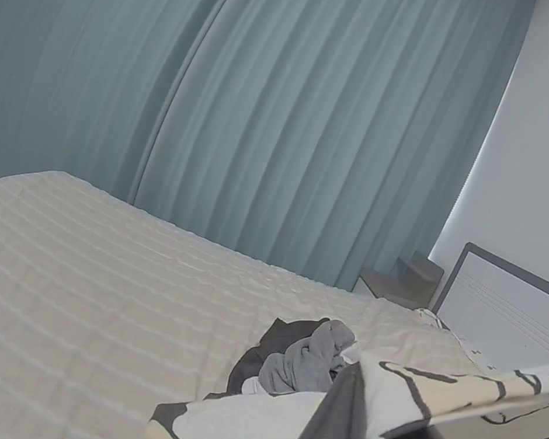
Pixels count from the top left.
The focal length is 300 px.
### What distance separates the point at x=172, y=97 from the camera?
It's roughly 145.7 cm from the lens.

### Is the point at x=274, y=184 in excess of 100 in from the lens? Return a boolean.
false

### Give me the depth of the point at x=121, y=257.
Close to 92.2 cm.

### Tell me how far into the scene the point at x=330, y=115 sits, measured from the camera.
It's about 148.3 cm away.

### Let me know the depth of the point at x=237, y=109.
Maybe 147.7 cm.

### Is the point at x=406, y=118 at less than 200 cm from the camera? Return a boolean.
true

